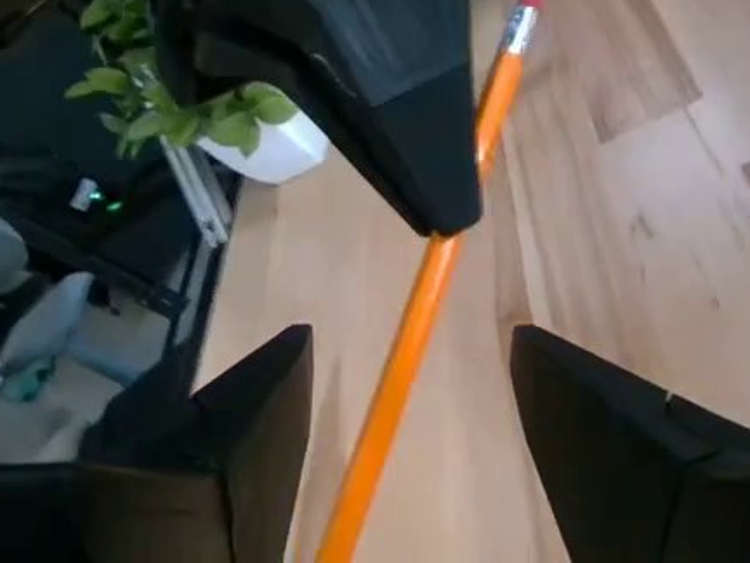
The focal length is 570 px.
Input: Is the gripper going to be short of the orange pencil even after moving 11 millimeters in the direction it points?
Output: yes
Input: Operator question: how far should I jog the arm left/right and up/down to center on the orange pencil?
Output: Lining the jaws up with the orange pencil requires a translation of 18 millimeters to the right and 54 millimeters up.
